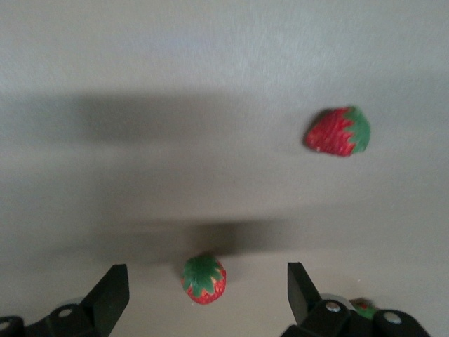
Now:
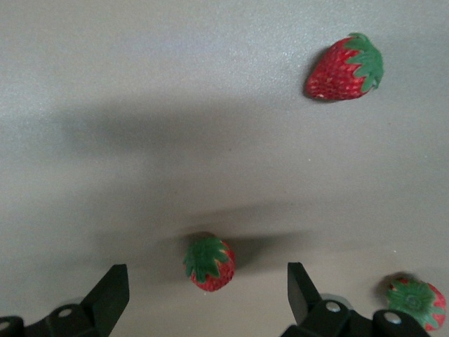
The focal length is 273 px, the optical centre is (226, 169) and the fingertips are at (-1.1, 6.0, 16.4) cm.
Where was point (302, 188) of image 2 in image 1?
[290, 221]
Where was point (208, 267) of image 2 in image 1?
[204, 284]
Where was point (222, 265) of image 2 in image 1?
[216, 282]
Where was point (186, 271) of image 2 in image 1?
[184, 284]
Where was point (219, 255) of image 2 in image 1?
[214, 273]
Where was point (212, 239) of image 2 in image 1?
[210, 258]
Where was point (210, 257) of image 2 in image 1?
[206, 275]
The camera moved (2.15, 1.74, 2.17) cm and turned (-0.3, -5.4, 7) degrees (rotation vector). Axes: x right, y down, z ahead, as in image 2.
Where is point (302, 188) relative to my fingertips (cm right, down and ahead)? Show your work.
Same point in image 1: (290, 221)
Lens distortion: small
Without the rotation = (290, 221) rotated by (0.3, 5.4, -7) degrees = (324, 211)
Parallax in y = 211 − 188 = 23 px
Pixels from centre = 211 − 169 = 42 px
Depth = (focal length × move down − pixels from centre × move ahead) ÷ parallax = (273 × 1.74 − 42 × 2.17) ÷ 23 = (475.02 − 91.14) ÷ 23 = 383.88 ÷ 23 = 16.7 cm
Right of the camera = (x − centre x) × depth ÷ focal length = (302 − 226) × 16.7 ÷ 273 = 4.6 cm
Down from the camera = (y − centre y) × depth ÷ focal length = (188 − 169) × 16.7 ÷ 273 = 1.2 cm
Offset = (right, down, depth) − fingertips = (4.6, 1.2, 16.7) − (-1.1, 6.0, 16.4) = (5.7, -4.8, 0.3) cm
If I closed now, would that point be between the fingertips? no
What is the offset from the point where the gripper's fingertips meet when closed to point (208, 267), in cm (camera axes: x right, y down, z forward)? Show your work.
Same point in image 1: (204, 284)
Lens distortion: small
Without the rotation = (204, 284) rotated by (0.3, 5.4, -7) degrees = (244, 282)
Parallax in x = 244 − 208 = 36 px
Pixels from centre = 244 − 226 = 18 px
Depth = (focal length × move right − pixels from centre × move ahead) ÷ parallax = (273 × 2.15 − 18 × 2.17) ÷ 36 = (586.95 − 39.06) ÷ 36 = 547.89 ÷ 36 = 15.2 cm
Right of the camera = (x − centre x) × depth ÷ focal length = (208 − 226) × 15.2 ÷ 273 = -1.0 cm
Down from the camera = (y − centre y) × depth ÷ focal length = (267 − 169) × 15.2 ÷ 273 = 5.5 cm
Offset = (right, down, depth) − fingertips = (-1.0, 5.5, 15.2) − (-1.1, 6.0, 16.4) = (0.1, -0.5, -1.2) cm
If I closed now, would that point be between the fingertips? yes
